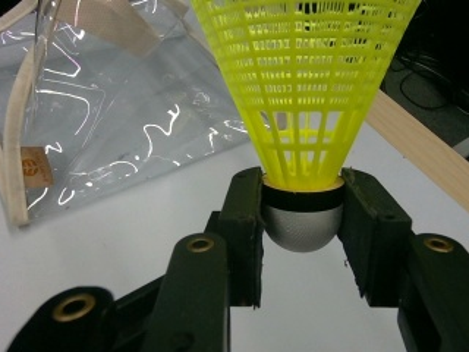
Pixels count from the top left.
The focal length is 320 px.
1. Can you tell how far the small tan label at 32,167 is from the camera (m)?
0.239
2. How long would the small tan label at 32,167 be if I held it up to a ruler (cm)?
3.0
